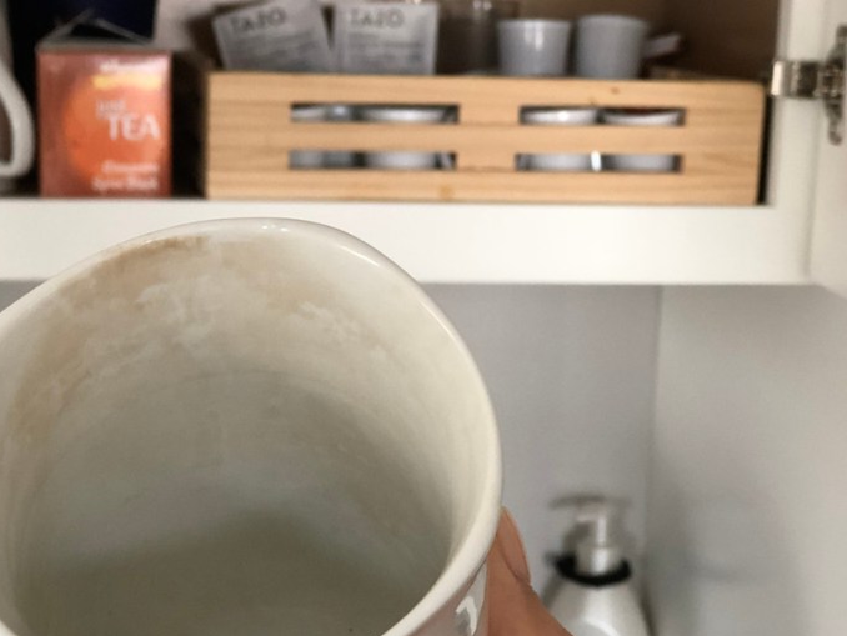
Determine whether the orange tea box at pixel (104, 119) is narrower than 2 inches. No.
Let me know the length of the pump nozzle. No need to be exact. 2 inches.
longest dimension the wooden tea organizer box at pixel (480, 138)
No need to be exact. 11 inches.
